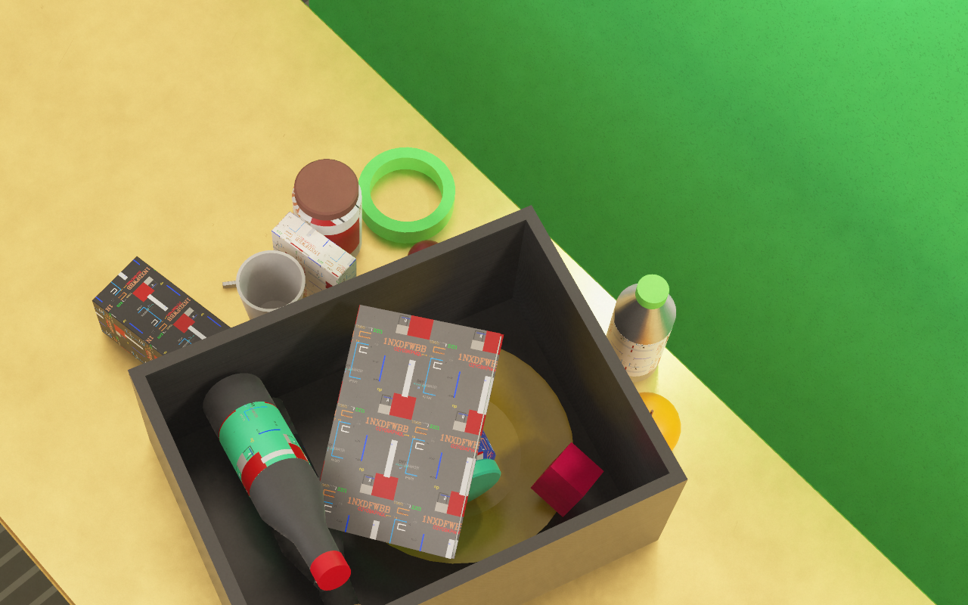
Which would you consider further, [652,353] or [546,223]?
[546,223]

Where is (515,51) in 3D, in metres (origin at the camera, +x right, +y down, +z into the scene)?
(0.040, -0.321, 2.187)

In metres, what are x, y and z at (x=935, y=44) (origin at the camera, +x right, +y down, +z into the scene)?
(0.410, -0.234, 1.551)

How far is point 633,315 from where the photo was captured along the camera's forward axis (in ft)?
5.267

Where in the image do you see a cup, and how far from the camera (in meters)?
[269,282], 1.691 meters

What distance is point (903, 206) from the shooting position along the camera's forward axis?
1.748 metres

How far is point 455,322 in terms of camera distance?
1.723 metres

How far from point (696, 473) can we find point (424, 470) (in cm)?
31.8

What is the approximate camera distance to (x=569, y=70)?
83.05 inches

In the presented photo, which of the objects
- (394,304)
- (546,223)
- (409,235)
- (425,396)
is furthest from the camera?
(546,223)

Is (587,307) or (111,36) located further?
(111,36)

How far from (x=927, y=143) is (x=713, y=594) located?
1.579 feet

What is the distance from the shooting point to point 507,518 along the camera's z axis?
160.7 centimetres

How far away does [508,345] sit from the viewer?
1.716 metres

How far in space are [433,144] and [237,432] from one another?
445mm

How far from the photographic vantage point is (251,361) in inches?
62.04

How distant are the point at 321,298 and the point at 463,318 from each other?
0.225 meters

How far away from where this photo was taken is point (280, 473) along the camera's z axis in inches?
58.15

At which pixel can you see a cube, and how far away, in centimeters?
[567,479], 157.0 centimeters
